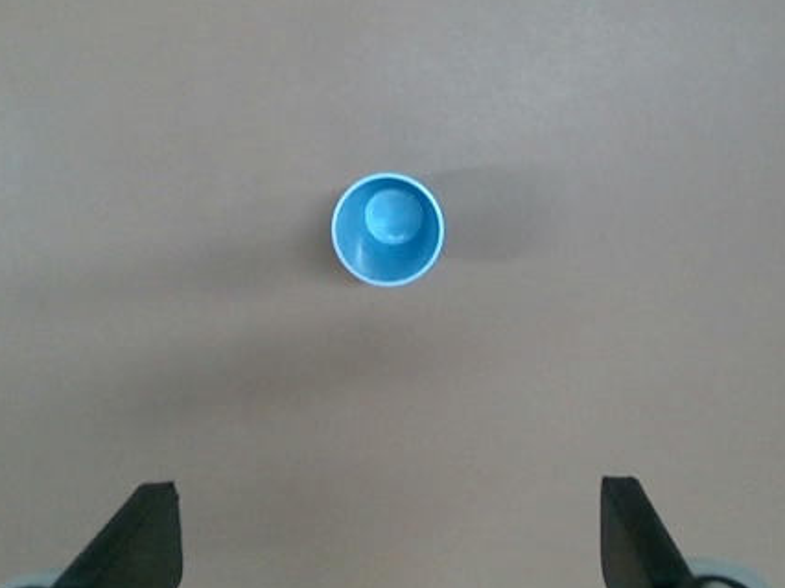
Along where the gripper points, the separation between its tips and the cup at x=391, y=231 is forty-three centimetres.
